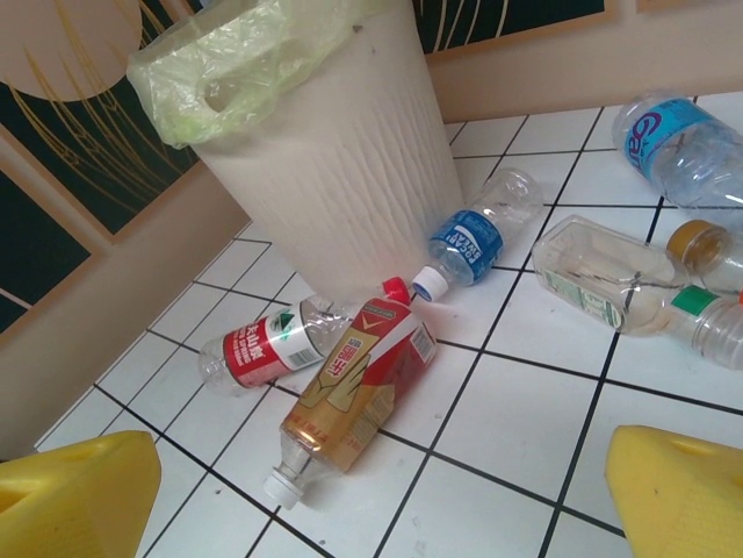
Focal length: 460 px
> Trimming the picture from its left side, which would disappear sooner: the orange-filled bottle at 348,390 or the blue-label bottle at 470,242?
The orange-filled bottle
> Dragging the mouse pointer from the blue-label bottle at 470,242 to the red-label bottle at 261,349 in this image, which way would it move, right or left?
Left
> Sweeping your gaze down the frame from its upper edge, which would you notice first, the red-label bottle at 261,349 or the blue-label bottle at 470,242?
The blue-label bottle
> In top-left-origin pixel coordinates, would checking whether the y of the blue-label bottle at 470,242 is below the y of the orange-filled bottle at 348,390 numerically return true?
Yes
